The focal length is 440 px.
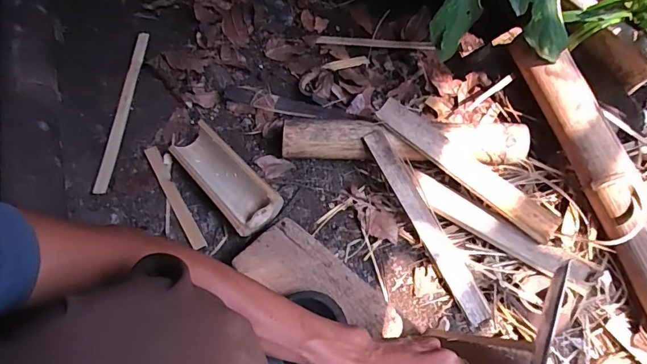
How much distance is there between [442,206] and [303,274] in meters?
0.27

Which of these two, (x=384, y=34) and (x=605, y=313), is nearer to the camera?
(x=605, y=313)

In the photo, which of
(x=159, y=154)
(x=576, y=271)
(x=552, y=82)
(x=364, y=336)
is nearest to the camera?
(x=364, y=336)

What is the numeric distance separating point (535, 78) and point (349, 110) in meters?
0.34

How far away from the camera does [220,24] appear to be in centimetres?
98.0

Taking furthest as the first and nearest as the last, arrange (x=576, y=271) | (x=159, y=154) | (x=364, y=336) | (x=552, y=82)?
1. (x=159, y=154)
2. (x=552, y=82)
3. (x=576, y=271)
4. (x=364, y=336)

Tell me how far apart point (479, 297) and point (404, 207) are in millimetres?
180

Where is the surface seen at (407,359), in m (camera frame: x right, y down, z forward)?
(0.078, 0.165, 0.405)

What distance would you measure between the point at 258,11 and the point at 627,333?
3.144 feet

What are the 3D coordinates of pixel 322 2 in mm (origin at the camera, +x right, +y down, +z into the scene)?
(-2, -432, 1050)

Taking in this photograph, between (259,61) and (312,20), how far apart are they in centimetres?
17.0

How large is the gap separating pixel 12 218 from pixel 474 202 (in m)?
0.68

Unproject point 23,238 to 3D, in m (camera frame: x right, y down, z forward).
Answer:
(-0.205, 0.039, 0.297)

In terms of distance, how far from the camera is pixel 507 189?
2.370 ft

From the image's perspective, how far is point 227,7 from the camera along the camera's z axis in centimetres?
103.1

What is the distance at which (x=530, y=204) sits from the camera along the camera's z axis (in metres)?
0.72

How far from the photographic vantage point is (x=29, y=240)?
0.983ft

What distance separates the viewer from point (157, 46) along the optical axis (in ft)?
3.19

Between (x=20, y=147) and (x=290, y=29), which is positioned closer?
(x=20, y=147)

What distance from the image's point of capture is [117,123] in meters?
0.86

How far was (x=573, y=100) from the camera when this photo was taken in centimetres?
72.5

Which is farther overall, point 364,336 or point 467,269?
point 467,269

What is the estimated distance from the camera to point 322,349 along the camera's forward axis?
1.276 feet
